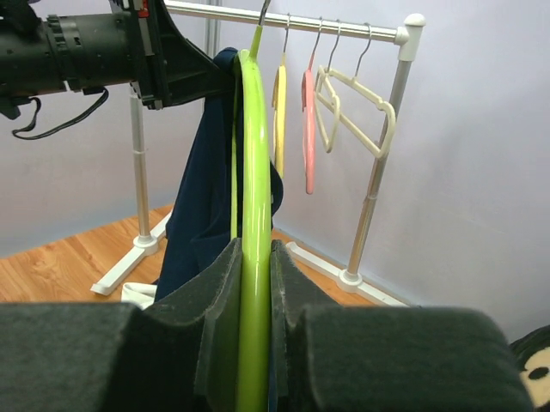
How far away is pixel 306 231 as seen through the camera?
3.167 ft

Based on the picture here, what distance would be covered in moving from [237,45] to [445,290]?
0.83 meters

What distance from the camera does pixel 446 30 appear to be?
616 mm

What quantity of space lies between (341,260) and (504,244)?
381 mm

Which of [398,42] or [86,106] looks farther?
[86,106]

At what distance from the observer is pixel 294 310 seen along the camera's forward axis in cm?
7.3

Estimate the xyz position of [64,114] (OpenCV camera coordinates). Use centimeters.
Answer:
(-48.2, -20.7, 76.8)

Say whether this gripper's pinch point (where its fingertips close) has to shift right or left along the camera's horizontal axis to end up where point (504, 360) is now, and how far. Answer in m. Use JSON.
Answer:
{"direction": "right", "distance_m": 0.028}

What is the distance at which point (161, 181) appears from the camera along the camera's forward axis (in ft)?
3.45

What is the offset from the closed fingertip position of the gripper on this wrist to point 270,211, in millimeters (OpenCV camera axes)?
(6, -16, -14)

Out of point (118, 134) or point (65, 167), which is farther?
point (118, 134)

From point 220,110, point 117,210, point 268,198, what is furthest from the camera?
point 117,210

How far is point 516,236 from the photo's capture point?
62.9cm

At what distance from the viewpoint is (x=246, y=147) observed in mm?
149

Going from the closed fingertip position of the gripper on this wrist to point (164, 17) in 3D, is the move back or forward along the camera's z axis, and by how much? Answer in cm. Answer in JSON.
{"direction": "forward", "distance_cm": 13.2}

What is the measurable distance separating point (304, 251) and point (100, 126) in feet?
2.01

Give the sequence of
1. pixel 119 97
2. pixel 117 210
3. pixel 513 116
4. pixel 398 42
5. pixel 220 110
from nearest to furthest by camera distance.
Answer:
pixel 220 110 < pixel 398 42 < pixel 513 116 < pixel 119 97 < pixel 117 210

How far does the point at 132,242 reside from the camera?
84.8 centimetres

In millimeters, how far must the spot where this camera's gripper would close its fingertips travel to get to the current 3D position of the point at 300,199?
805

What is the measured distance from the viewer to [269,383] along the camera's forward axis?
0.10 meters

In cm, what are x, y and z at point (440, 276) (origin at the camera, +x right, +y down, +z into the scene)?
(37.7, 16.4, 74.5)

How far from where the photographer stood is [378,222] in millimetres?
809

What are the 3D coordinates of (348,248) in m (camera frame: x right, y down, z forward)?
(0.201, 0.118, 0.887)

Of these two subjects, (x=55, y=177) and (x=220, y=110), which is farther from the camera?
(x=55, y=177)

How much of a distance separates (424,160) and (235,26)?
61.8 centimetres

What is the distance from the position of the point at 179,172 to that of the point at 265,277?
1.03 meters

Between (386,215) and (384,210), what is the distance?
0.01m
